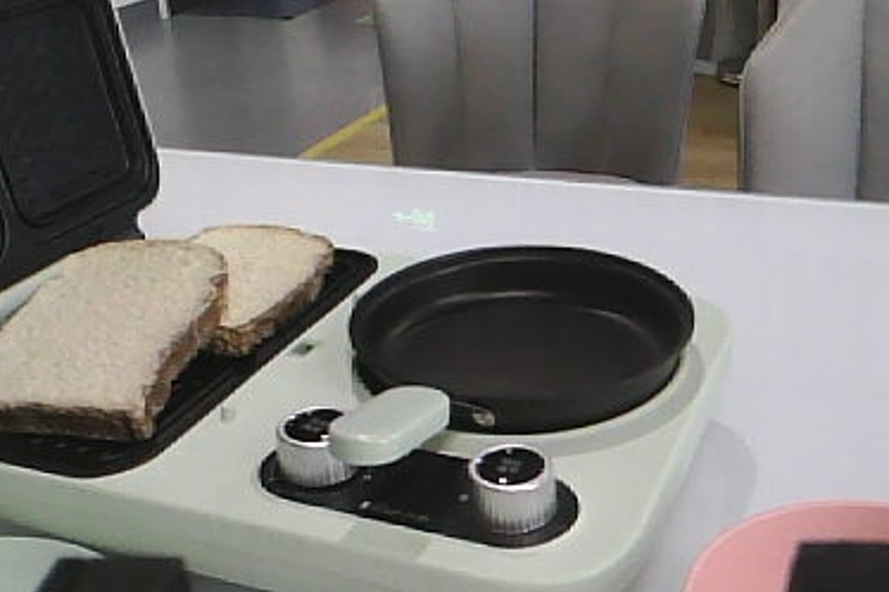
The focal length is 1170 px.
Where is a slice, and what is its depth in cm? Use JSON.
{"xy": [84, 364], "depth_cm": 52.9}
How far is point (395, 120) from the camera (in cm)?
180.0
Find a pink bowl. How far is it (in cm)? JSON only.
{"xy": [735, 590], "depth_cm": 42.0}
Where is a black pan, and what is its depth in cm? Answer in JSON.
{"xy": [540, 341], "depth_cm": 57.9}
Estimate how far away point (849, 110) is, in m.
1.27
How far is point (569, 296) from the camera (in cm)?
61.5
